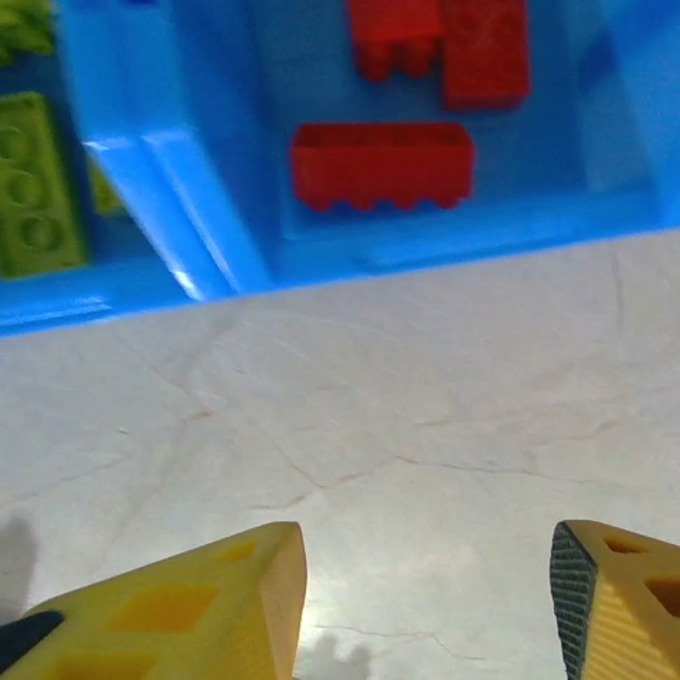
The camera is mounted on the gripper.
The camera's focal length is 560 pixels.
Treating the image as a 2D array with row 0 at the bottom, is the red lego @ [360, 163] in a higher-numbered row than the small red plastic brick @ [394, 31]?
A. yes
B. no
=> B
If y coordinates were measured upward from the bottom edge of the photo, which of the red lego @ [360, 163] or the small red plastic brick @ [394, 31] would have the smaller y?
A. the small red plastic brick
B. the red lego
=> B
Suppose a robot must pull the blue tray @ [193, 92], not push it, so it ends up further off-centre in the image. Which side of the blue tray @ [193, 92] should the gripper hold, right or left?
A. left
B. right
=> A
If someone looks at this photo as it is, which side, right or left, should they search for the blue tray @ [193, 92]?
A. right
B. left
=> B
